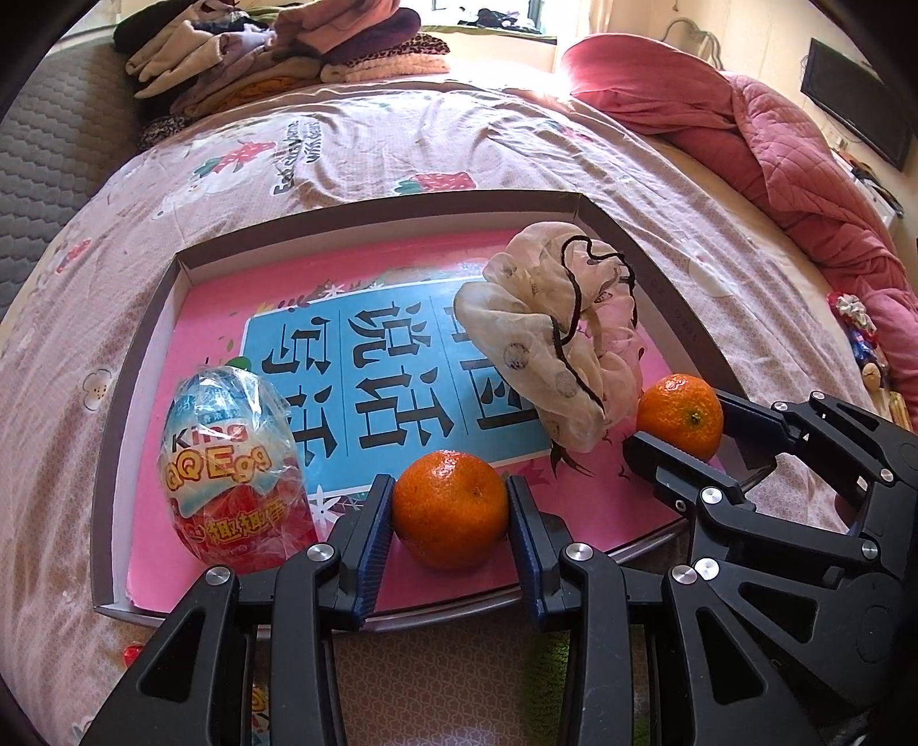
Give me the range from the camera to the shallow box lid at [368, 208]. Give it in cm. 20.4 cm
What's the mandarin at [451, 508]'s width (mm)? 35 mm
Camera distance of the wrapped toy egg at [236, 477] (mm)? 86 mm
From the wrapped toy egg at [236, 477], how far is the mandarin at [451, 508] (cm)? 6.3 cm
